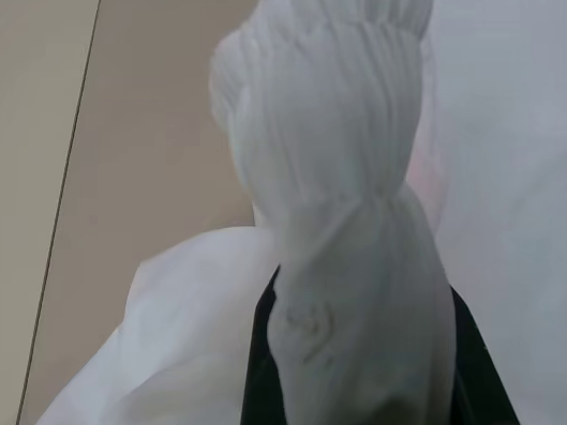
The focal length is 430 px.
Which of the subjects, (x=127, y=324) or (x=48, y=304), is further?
(x=48, y=304)

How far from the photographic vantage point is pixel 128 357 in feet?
0.597

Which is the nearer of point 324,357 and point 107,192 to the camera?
point 324,357

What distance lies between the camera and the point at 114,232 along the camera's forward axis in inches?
9.67

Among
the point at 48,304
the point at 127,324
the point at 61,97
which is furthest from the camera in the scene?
the point at 61,97

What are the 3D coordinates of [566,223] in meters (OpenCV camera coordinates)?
(0.131, 0.005, 0.188)

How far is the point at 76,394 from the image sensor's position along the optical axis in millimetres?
187

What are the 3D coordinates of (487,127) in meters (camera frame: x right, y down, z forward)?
(0.107, -0.045, 0.216)

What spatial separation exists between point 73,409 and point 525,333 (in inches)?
7.72

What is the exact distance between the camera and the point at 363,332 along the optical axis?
75 millimetres

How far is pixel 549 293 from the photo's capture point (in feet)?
0.590

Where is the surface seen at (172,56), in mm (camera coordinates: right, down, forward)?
(-72, -102, 273)

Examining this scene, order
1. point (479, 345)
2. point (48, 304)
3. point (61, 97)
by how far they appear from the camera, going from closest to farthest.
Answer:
1. point (479, 345)
2. point (48, 304)
3. point (61, 97)

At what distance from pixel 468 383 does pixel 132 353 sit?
150 mm

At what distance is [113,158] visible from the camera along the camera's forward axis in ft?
0.865

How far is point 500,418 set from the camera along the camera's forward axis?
6.5 cm

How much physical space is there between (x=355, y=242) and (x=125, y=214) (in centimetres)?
20.1

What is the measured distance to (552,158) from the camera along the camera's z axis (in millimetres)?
201

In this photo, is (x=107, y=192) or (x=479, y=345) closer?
(x=479, y=345)

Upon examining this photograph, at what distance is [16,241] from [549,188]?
29.5 cm

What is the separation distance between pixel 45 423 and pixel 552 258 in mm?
238

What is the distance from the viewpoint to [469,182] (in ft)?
0.683
